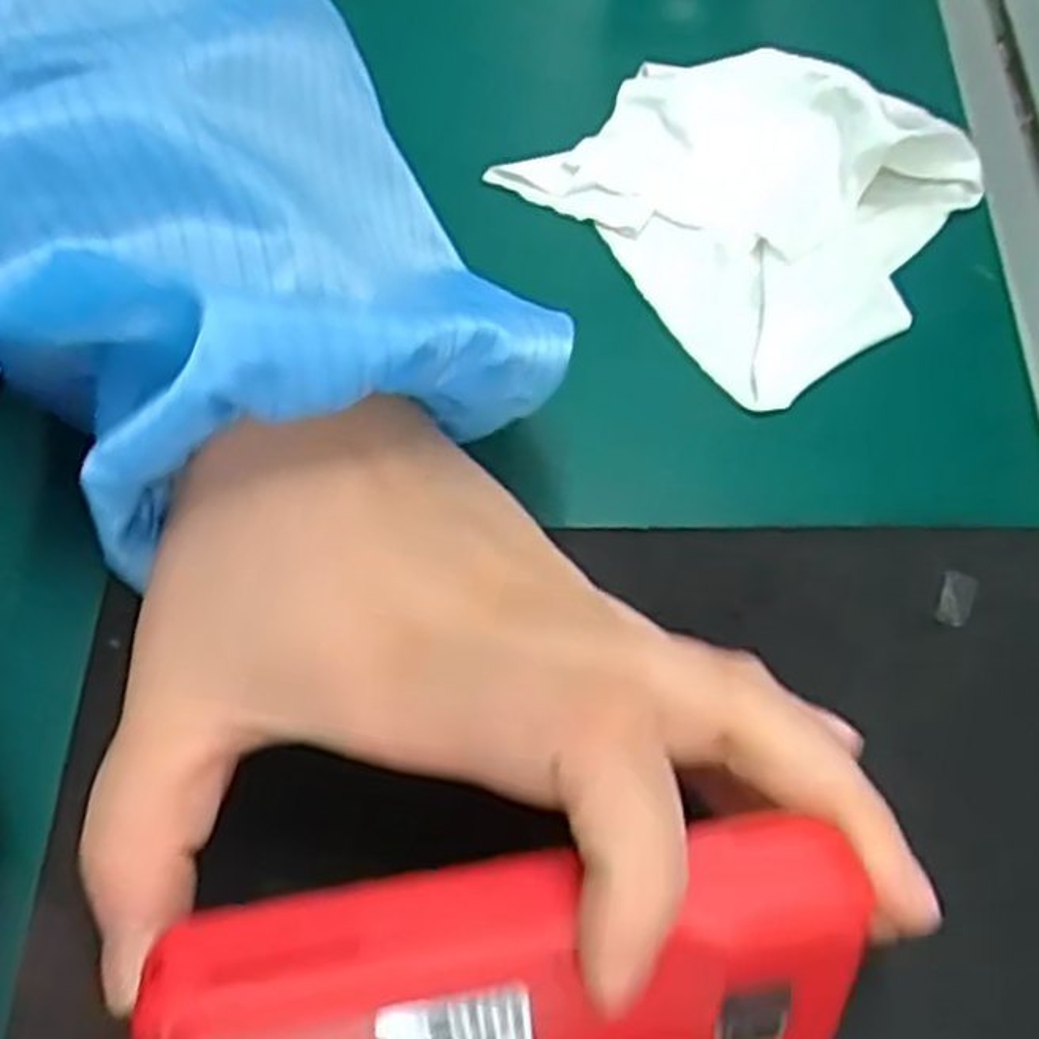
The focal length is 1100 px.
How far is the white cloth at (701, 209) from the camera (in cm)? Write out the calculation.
Edge pixels: (622, 81), (904, 332)
True span ≈ 11.8 cm
Span in the image = √((904 − 622)² + (332 − 81)²) = 378 px
Depth = focal length × true span / span in the image = 1100 × 11.8 / 378 = 34.3 cm
